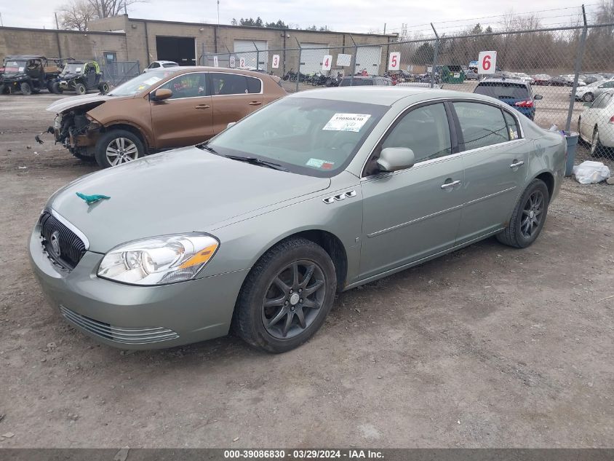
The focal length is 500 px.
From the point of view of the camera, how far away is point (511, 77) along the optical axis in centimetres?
1419

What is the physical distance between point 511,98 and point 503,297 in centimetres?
1006

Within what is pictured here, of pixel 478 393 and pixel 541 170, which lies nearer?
pixel 478 393

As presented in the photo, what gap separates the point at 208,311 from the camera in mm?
2805

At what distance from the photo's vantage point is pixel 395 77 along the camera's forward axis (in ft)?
89.0

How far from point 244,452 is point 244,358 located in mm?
794

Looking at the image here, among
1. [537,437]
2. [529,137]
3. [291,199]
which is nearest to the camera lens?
[537,437]

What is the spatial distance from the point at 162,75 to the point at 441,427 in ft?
23.9

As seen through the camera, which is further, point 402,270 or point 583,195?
point 583,195

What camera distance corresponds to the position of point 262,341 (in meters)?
3.05

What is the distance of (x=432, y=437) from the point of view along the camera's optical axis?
2.54 metres

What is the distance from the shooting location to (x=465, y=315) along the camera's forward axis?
3.79m

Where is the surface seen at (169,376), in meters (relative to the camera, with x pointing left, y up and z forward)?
(0.82, -0.87, 2.98)

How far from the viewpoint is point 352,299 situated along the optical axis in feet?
13.1

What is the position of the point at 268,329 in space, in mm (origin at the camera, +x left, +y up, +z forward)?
(237, -615, 3100)

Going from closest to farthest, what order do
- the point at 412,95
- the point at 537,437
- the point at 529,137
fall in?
the point at 537,437 → the point at 412,95 → the point at 529,137

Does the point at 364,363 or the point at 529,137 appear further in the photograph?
the point at 529,137

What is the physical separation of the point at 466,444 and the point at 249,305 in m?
1.36

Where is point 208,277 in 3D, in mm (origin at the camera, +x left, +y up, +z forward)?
(541, -259, 2737)

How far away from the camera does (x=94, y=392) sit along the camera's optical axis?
2817 millimetres

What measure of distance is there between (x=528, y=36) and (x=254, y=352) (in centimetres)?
1144

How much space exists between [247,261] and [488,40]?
13.4 metres

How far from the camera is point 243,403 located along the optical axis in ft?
9.02
